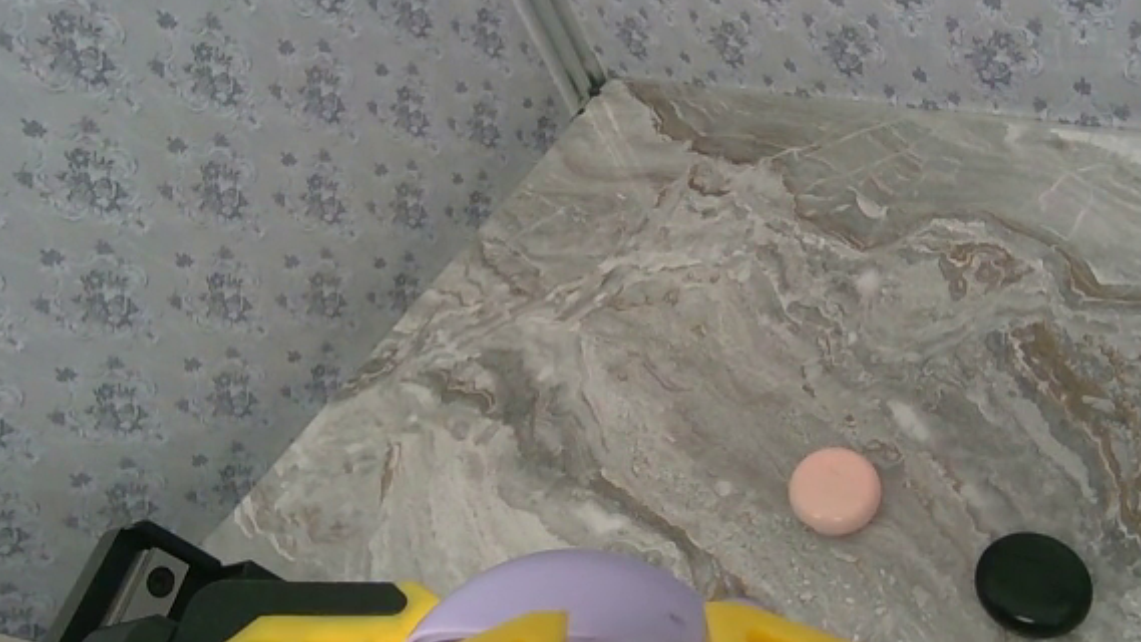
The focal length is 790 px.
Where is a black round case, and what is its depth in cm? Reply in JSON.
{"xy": [1033, 584], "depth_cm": 35.8}
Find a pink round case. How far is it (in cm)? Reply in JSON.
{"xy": [837, 488], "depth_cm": 42.4}
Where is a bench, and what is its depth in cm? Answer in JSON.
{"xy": [787, 269], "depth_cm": 55.6}
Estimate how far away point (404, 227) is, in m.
0.748
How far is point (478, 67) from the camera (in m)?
0.758
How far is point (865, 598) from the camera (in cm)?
40.1
